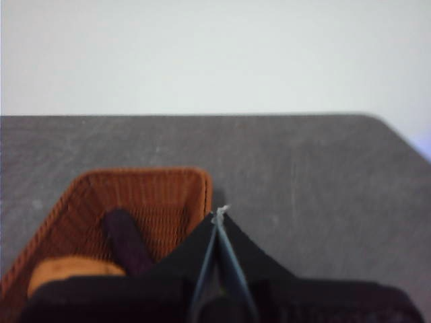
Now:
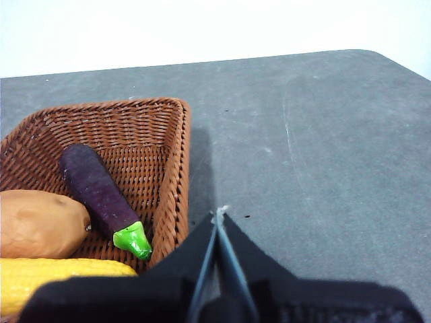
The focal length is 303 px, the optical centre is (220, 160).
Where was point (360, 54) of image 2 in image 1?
[366, 120]
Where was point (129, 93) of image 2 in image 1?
[156, 145]
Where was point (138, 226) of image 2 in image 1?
hidden
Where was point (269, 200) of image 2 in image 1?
hidden
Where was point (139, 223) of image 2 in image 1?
hidden
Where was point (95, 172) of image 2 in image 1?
[134, 239]
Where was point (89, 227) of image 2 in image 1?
hidden
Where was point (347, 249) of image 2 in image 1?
out of view
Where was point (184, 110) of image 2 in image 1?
[205, 180]
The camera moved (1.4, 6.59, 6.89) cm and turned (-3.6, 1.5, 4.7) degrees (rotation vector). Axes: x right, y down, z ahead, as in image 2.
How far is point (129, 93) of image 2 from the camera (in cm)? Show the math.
Match in image 1: (156, 145)
Lens distortion: small
Without the rotation = (156, 145) rotated by (3.6, -1.5, -4.7) degrees = (146, 131)
Shift in y = 131 - 93 = 38 px
Pixels from centre = 131 - 160 = -29 px
Depth = (focal length * move down - pixels from centre * move ahead) / shift = (303 * 6.59 - (-29) * 6.89) / 38 = (1996.77 - (-199.81)) / 38 = 2196.58 / 38 = 57.8 cm
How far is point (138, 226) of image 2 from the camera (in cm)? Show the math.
Match in image 1: hidden, so can't triangulate
Depth ≈ 24.4 cm
